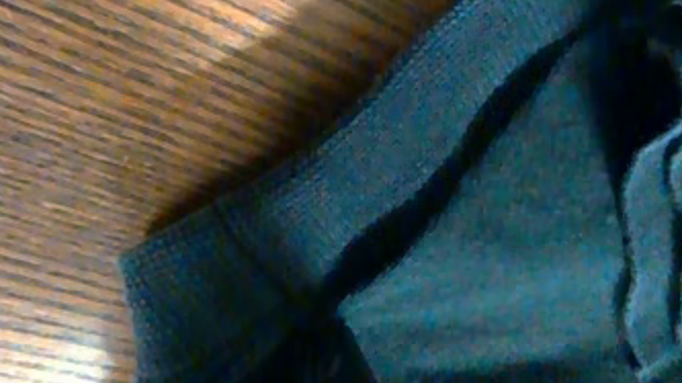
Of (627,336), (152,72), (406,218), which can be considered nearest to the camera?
(152,72)

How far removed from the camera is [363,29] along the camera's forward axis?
3.24 inches

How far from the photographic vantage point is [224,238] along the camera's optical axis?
0.285 feet

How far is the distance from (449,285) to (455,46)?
3.7 cm

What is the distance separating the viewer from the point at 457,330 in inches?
4.38

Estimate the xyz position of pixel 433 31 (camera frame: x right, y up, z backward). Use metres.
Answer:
(0.012, 0.021, -0.085)

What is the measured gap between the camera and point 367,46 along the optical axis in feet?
0.274

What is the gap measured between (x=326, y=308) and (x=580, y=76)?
1.97 inches

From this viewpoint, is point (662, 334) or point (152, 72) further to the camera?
point (662, 334)

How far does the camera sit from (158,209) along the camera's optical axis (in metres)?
0.084

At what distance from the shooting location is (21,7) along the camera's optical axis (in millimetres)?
67

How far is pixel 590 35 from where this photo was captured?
0.313ft

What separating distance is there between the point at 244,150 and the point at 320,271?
21 mm

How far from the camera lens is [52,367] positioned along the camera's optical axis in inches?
3.48

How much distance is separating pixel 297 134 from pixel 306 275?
21mm

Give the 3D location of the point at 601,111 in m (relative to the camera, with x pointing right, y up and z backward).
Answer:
(0.039, 0.012, -0.101)

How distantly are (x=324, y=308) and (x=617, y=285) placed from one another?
0.056 metres

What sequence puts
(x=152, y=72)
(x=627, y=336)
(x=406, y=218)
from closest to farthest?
(x=152, y=72) < (x=406, y=218) < (x=627, y=336)

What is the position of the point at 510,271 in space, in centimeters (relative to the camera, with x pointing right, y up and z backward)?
(2.7, -1.2, -10.8)

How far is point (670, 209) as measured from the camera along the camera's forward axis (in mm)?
116

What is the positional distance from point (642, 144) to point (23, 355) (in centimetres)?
9.5

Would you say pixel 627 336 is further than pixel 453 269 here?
Yes

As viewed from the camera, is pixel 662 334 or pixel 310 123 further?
pixel 662 334
